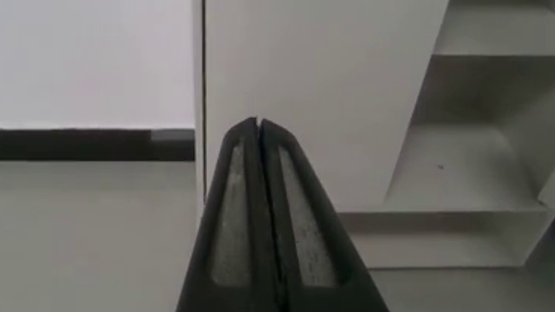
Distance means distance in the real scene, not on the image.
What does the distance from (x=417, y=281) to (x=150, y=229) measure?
462mm

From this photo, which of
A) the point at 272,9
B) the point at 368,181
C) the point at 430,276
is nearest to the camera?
the point at 272,9

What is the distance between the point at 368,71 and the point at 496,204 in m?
0.344

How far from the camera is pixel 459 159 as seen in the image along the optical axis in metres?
0.841

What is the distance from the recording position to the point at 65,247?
78.6cm

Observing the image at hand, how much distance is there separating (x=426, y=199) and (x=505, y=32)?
0.261 metres

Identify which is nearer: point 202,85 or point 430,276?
point 202,85

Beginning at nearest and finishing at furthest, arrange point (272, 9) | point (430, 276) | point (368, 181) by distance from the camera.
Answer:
point (272, 9), point (368, 181), point (430, 276)

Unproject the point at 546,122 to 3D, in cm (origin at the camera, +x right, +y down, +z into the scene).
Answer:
(39.8, -5.0, 77.9)

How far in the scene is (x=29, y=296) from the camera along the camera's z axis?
0.716 metres

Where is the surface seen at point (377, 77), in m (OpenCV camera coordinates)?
(0.116, -0.093, 0.599)

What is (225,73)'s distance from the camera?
0.562 metres

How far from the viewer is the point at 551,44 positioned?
0.695m

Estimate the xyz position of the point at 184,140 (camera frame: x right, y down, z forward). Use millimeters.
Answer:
(-182, -29, 926)

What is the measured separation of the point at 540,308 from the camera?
841 millimetres

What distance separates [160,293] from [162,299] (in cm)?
1.1

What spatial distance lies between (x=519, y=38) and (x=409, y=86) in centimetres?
20.9

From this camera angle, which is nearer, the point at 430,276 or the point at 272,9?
the point at 272,9

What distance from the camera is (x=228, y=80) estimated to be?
1.868 feet

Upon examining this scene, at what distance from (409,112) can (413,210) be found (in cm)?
18.5

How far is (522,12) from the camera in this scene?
0.762m

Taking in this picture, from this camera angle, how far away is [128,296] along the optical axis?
74.1 cm

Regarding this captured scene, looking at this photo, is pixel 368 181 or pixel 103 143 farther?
pixel 103 143
